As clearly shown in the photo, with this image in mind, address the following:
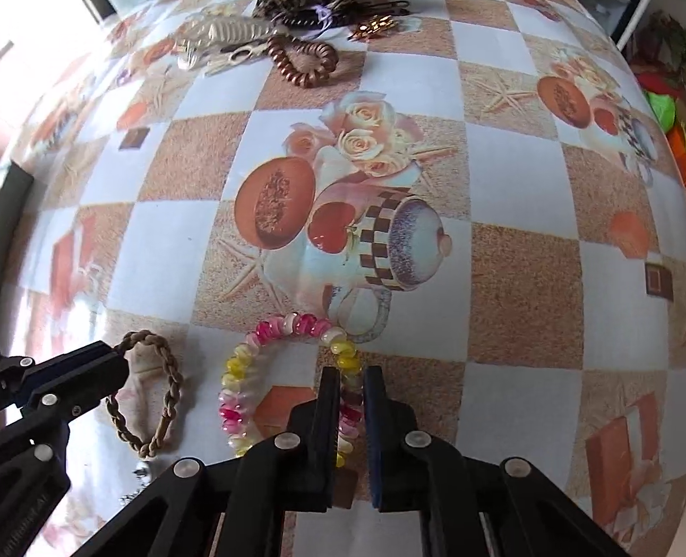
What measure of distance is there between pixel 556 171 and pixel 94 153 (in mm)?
323

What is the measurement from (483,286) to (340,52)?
184 millimetres

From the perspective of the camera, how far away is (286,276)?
0.482ft

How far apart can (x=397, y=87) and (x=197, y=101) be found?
0.136 m

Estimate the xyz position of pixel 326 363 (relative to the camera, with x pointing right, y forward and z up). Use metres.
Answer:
(-0.007, 0.135, -0.036)

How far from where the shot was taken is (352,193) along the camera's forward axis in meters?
0.156

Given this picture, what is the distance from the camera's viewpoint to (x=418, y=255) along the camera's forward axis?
14.4 cm

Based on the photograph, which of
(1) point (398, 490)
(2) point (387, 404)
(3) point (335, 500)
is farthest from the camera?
(3) point (335, 500)

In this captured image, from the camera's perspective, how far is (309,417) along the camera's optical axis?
3.47 inches

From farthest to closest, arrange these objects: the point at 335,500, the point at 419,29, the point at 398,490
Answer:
1. the point at 419,29
2. the point at 335,500
3. the point at 398,490

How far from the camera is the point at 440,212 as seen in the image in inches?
5.87

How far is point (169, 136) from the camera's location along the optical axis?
0.599ft

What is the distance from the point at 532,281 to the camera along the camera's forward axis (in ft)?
0.444

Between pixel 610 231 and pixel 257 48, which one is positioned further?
pixel 257 48

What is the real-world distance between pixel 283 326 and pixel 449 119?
0.473ft

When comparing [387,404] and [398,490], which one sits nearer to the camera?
[398,490]

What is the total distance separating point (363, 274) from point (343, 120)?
0.303 ft

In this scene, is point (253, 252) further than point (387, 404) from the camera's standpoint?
Yes

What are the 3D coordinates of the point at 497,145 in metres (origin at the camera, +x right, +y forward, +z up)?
(0.085, 0.158, 0.075)

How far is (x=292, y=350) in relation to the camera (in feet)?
0.450

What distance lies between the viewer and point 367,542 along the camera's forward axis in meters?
0.110

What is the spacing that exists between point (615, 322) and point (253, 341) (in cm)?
17.8

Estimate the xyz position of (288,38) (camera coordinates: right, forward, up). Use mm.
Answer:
(-38, 179, 167)
